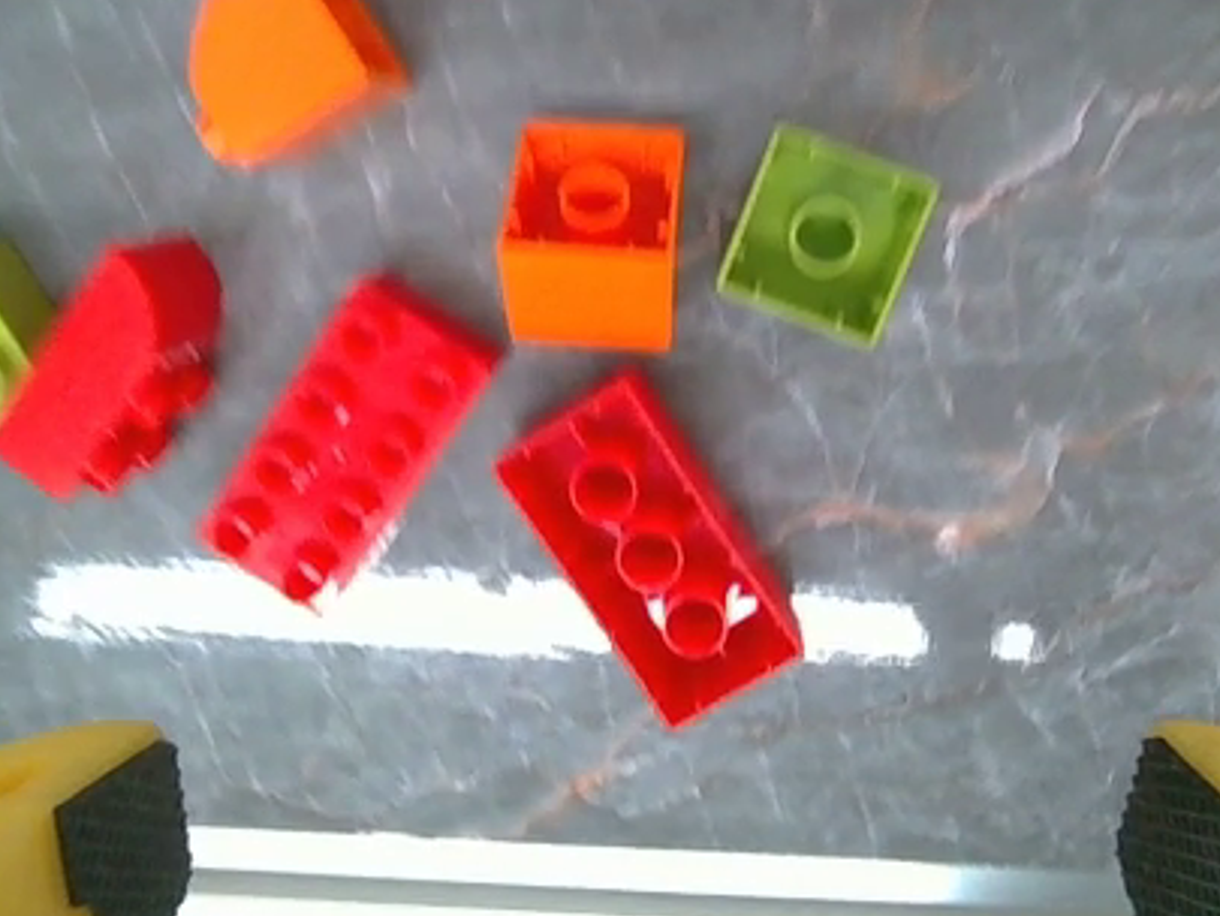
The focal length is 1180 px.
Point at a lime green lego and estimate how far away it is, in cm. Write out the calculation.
Position in the image: (832, 221)
Endpoints: (795, 322), (858, 153)
Size in the image = sqrt((858 - 795)^2 + (322 - 153)^2) = 180 px
True size: about 3.3 cm
Distance = focal length * true size / size in the image = 1180 * 3.3 / 180 = 21.6 cm
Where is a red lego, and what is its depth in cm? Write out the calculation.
Position in the image: (691, 610)
Endpoints: (560, 412), (743, 686)
Size in the image = sqrt((743 - 560)^2 + (686 - 412)^2) = 329 px
True size: about 6.4 cm
Distance = focal length * true size / size in the image = 1180 * 6.4 / 329 = 23.0 cm
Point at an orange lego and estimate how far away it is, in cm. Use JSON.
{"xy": [290, 55], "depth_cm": 20.7}
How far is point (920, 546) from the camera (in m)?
0.246
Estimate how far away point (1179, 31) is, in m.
0.227
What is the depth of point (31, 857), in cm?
7.2
